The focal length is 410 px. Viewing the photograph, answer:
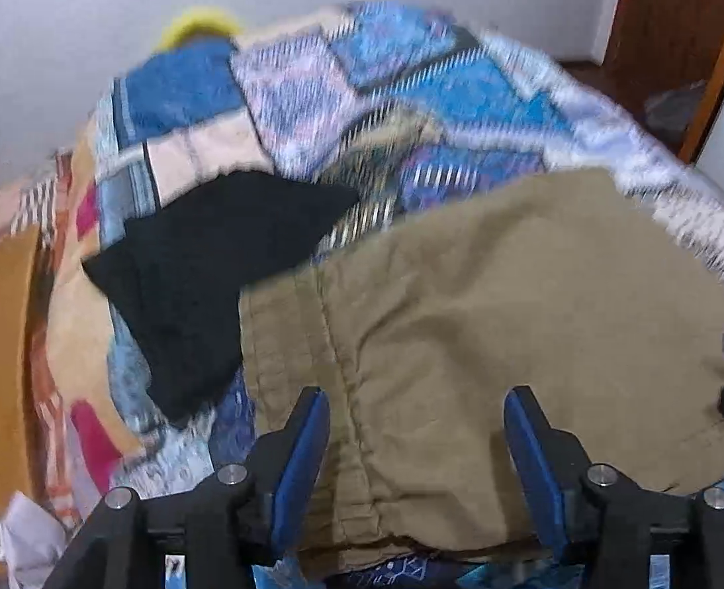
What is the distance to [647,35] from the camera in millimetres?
1430

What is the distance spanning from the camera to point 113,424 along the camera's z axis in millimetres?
275

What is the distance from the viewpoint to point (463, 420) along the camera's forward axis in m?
0.159

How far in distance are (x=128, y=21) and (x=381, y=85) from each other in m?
1.035

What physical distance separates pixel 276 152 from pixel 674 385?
0.522m

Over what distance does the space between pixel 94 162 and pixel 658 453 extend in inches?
27.17

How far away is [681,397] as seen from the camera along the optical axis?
0.142 m

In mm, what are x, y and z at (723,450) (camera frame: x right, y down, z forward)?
(157, 71, 116)

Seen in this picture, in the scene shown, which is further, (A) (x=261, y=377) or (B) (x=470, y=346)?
(A) (x=261, y=377)

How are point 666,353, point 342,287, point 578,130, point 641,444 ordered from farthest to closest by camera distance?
point 578,130 → point 342,287 → point 666,353 → point 641,444

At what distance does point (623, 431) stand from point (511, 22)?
2.055 m

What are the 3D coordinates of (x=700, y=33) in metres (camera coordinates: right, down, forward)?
(1.567, -1.291, 1.127)

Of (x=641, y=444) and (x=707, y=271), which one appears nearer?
(x=641, y=444)

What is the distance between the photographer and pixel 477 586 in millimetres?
123

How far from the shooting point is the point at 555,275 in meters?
0.203

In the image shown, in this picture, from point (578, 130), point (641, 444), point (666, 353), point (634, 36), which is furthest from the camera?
point (634, 36)

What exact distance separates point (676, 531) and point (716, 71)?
5.100 feet

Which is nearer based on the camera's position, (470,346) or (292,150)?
(470,346)

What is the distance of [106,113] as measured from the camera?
0.521 metres

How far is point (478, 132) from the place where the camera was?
1.277ft

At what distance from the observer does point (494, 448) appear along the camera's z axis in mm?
146

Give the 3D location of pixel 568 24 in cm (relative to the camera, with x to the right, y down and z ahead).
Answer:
(106.6, -149.4, 164.8)

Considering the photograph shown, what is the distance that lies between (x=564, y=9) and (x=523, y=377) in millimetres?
2302
